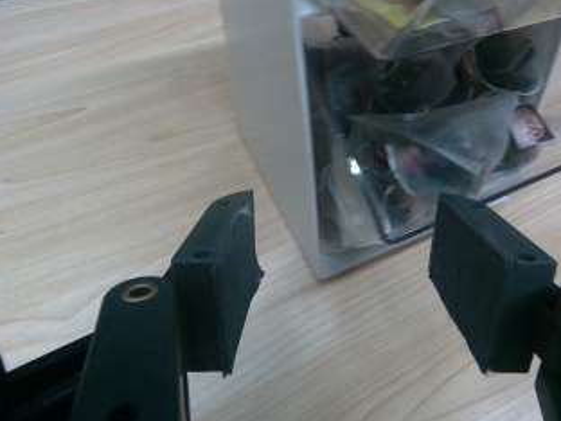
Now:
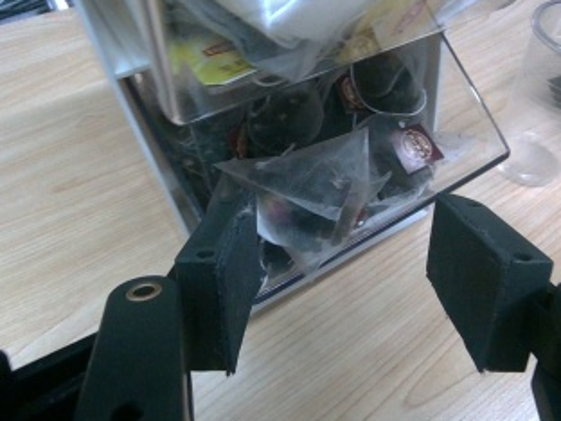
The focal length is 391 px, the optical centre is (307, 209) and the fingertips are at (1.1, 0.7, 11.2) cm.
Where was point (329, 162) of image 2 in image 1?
[466, 123]
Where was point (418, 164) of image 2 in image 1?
[530, 141]
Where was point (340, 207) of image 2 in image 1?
[482, 162]
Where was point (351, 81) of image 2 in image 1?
[471, 57]
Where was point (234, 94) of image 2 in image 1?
[423, 39]
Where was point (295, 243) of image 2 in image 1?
[429, 195]
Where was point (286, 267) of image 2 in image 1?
[403, 220]
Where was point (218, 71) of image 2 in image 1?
[403, 17]
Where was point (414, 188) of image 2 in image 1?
[519, 165]
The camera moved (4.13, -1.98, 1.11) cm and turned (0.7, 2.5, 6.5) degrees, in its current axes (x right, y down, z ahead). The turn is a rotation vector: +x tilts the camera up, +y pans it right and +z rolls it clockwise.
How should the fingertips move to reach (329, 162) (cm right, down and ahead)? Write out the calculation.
Match in image 1: (466, 123)
Lens distortion: small
With the camera's turn undone = (466, 123) rotated by (-0.7, -2.5, -6.5) degrees = (436, 113)
Disparity in x = 436 − 329 = 107 px
Pixels from centre = 436 − 307 = 129 px
Depth = (focal length × move right − pixels from centre × move ahead) ÷ disparity = (391 × 4.13 − 129 × 1.11) ÷ 107 = (1614.83 − 143.19) ÷ 107 = 1471.64 ÷ 107 = 13.8 cm
Right of the camera = (x − centre x) × depth ÷ focal length = (329 − 307) × 13.8 ÷ 391 = 0.8 cm
Down from the camera = (y − centre y) × depth ÷ focal length = (162 − 209) × 13.8 ÷ 391 = -1.7 cm
Offset = (right, down, depth) − fingertips = (0.8, -1.7, 13.8) − (1.1, 0.7, 11.2) = (-0.3, -2.4, 2.6) cm
Between the fingers? no
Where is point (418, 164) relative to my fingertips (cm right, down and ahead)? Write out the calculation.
Match in image 1: (530, 141)
Lens distortion: small
With the camera's turn undone = (530, 141) rotated by (-0.7, -2.5, -6.5) degrees = (499, 124)
Disparity in x = 499 − 418 = 81 px
Pixels from centre = 499 − 307 = 192 px
Depth = (focal length × move right − pixels from centre × move ahead) ÷ disparity = (391 × 4.13 − 192 × 1.11) ÷ 81 = (1614.83 − 213.12) ÷ 81 = 1401.71 ÷ 81 = 17.3 cm
Right of the camera = (x − centre x) × depth ÷ focal length = (418 − 307) × 17.3 ÷ 391 = 4.9 cm
Down from the camera = (y − centre y) × depth ÷ focal length = (164 − 209) × 17.3 ÷ 391 = -2.0 cm
Offset = (right, down, depth) − fingertips = (4.9, -2.0, 17.3) − (1.1, 0.7, 11.2) = (3.8, -2.7, 6.1) cm
Between the fingers? no
